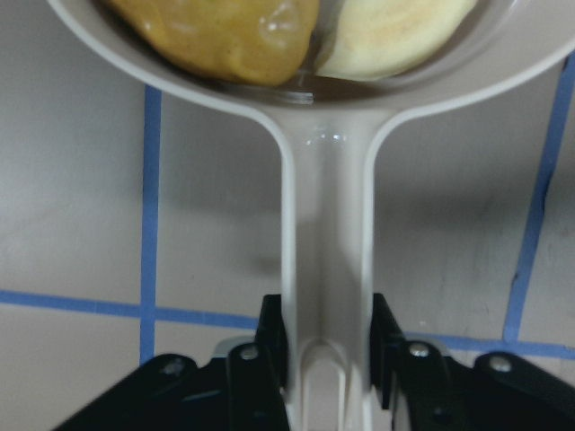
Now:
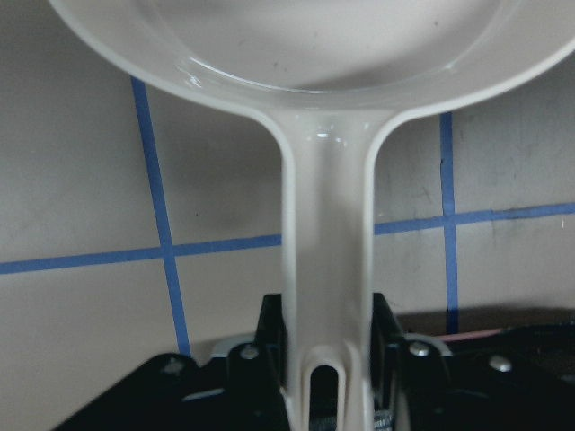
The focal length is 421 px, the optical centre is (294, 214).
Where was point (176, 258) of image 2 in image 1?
[157, 322]
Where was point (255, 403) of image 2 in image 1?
on the gripper
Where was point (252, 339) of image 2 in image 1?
on the gripper
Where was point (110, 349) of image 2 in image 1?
[56, 410]
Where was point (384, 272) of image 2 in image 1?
hidden
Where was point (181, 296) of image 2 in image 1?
hidden
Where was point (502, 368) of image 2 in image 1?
on the gripper
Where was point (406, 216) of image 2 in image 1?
[454, 333]
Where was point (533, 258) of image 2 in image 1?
out of view
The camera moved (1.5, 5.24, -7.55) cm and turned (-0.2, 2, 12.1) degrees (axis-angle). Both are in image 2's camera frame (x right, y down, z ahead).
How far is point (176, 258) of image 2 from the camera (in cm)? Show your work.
Match in image 1: (157, 322)
Lens distortion: small
With the camera's turn undone = (157, 322) rotated by (0.2, -2, -12.1) degrees = (167, 350)
Parallax in y = 350 − 258 = 92 px
Pixels from centre = 350 − 214 = 136 px
Depth = (focal length × move down − pixels from centre × move ahead) ÷ parallax = (421 × 5.24 − 136 × (-7.55)) ÷ 92 = (2206.04 − (-1026.8)) ÷ 92 = 3232.84 ÷ 92 = 35.1 cm
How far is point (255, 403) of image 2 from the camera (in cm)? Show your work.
Match in image 1: it moves with the camera, so can't triangulate
Depth ≈ 8.1 cm
